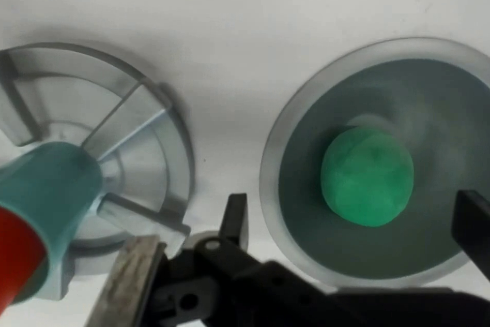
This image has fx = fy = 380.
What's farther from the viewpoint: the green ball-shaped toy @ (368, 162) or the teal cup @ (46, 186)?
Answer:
The green ball-shaped toy.
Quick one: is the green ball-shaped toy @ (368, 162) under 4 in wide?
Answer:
Yep.
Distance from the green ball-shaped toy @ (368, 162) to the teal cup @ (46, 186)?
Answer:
About 15.9 cm.
